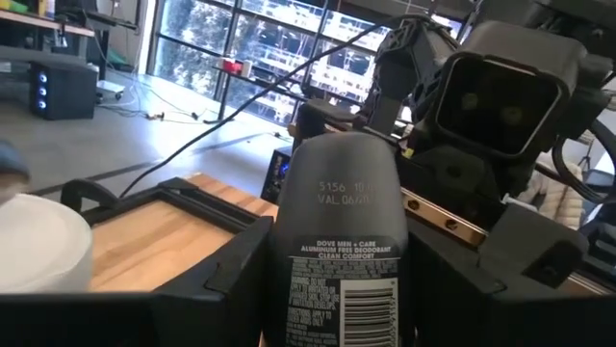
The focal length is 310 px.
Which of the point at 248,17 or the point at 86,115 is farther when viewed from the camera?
the point at 248,17

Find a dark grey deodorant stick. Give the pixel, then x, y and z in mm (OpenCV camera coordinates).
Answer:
[336,222], at (7, 12, 82)

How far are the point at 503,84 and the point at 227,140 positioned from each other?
4.068m

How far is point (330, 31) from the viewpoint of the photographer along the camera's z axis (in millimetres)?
4219

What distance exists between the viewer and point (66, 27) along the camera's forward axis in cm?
293.1

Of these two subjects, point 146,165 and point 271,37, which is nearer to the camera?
point 146,165

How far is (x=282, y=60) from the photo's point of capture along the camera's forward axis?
443.2 centimetres

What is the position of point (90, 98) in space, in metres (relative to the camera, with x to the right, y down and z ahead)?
(-2.249, -0.797, 3.169)

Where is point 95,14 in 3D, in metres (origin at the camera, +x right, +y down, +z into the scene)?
(-2.393, -1.802, 3.444)

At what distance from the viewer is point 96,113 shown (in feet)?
11.277

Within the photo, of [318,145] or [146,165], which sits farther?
[146,165]

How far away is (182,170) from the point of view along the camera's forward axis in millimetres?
2777

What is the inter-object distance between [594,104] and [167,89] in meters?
5.492

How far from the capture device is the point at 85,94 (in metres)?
3.101

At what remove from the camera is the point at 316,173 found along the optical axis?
91mm

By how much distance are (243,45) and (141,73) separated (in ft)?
5.652

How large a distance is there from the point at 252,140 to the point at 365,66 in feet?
5.832

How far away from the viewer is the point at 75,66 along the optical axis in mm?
2991
